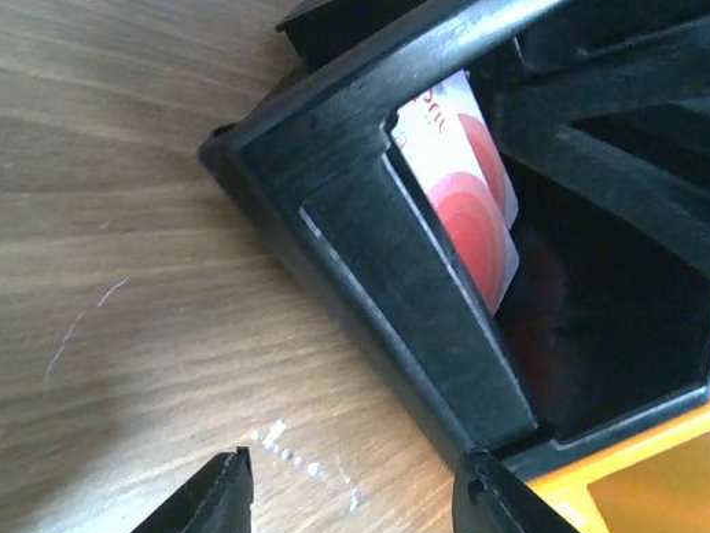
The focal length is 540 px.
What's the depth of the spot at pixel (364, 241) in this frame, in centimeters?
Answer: Close to 10.2 cm.
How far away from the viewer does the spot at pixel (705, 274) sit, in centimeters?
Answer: 11.2 cm from the camera.
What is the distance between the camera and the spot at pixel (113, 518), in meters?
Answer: Close to 0.098 m.
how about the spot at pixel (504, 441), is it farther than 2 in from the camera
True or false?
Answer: True
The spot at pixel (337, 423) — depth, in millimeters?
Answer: 145 mm, roughly.
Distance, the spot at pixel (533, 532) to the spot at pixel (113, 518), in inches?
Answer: Best guess: 3.0 in.
